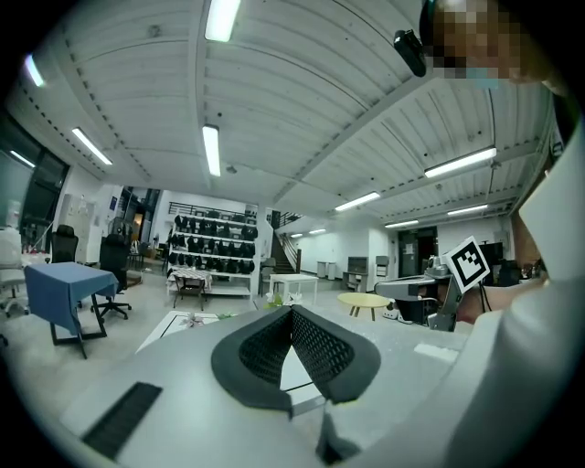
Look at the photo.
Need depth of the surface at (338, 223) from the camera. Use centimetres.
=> 571.3 centimetres.
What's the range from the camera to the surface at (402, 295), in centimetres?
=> 17.3 centimetres.
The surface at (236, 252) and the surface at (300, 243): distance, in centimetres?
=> 327.5 centimetres.
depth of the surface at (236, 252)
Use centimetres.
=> 319.1 centimetres.
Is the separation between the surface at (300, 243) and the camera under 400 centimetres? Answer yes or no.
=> No.
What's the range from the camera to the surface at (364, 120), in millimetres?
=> 1297 millimetres.
